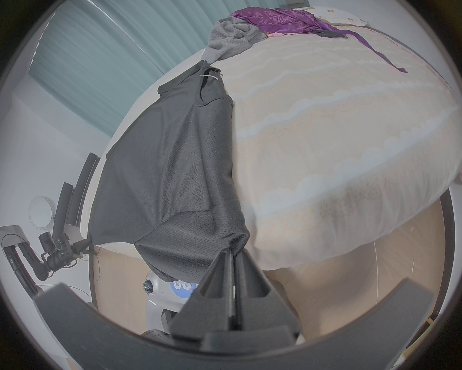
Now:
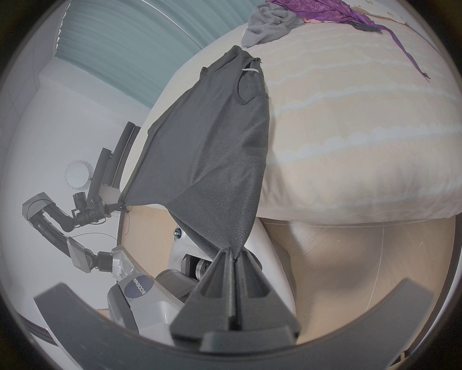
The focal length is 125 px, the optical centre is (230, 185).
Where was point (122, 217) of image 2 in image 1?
[91, 262]
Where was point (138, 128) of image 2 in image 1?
[99, 158]
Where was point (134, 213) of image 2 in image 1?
[103, 255]
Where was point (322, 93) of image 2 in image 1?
[308, 100]
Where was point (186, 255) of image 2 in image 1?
[164, 310]
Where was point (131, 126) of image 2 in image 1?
[92, 157]
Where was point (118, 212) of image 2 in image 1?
[86, 256]
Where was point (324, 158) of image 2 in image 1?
[338, 197]
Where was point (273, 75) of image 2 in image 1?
[238, 87]
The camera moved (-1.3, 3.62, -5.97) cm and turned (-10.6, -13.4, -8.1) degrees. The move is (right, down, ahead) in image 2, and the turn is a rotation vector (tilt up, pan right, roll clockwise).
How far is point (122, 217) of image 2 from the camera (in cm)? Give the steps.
In image 1: (91, 262)
Lens distortion: too large to triangulate
Estimated depth ≈ 184.9 cm
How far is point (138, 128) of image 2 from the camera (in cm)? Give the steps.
In image 1: (99, 158)
Lens distortion: too large to triangulate
Estimated depth ≈ 190.8 cm
